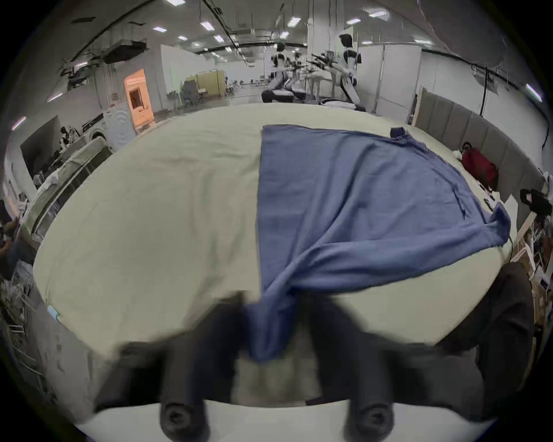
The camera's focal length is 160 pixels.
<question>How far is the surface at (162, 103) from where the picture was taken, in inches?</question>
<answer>159.9 in</answer>
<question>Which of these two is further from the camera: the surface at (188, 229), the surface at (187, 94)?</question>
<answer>the surface at (187, 94)</answer>
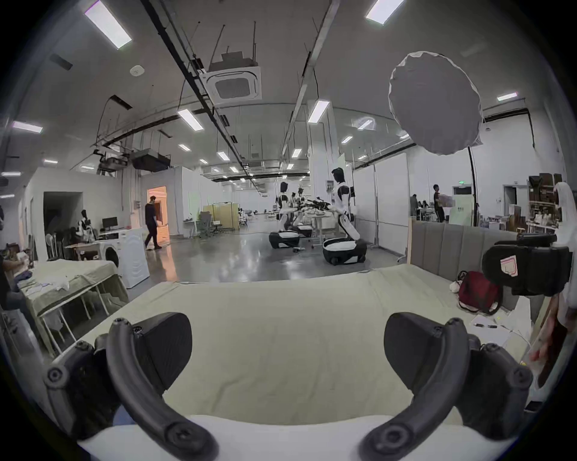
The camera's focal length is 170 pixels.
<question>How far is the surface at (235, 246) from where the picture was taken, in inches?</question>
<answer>180.5 in</answer>
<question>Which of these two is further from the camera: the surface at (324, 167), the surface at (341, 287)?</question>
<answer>the surface at (324, 167)</answer>
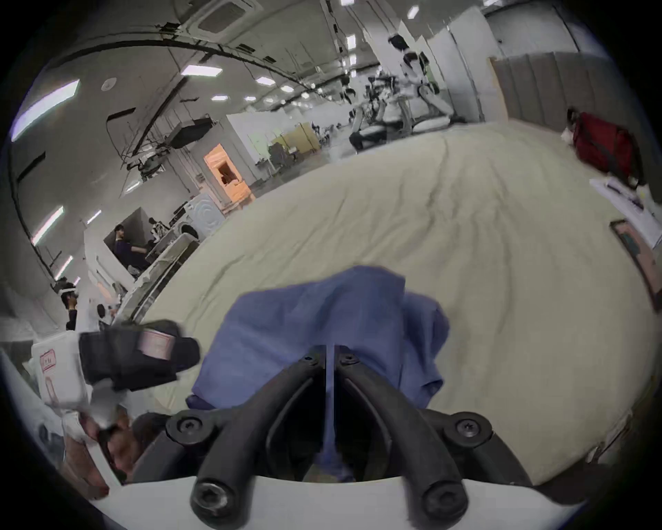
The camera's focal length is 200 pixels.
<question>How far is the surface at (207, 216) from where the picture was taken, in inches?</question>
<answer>96.9 in</answer>
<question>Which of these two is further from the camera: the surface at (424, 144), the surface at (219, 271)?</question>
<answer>the surface at (424, 144)</answer>
